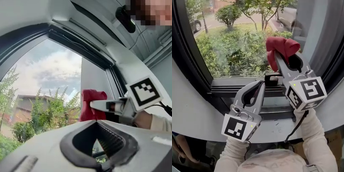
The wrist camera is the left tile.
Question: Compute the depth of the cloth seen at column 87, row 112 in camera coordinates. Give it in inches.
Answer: 7.6 in

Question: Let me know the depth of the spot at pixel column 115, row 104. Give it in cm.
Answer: 14.3 cm

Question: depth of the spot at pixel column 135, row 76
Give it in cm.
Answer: 43.6 cm

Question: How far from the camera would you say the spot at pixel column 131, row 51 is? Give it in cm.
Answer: 122.5 cm

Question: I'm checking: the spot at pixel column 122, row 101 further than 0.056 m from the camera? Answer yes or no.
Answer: yes

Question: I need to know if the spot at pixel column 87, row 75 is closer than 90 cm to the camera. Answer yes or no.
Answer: no

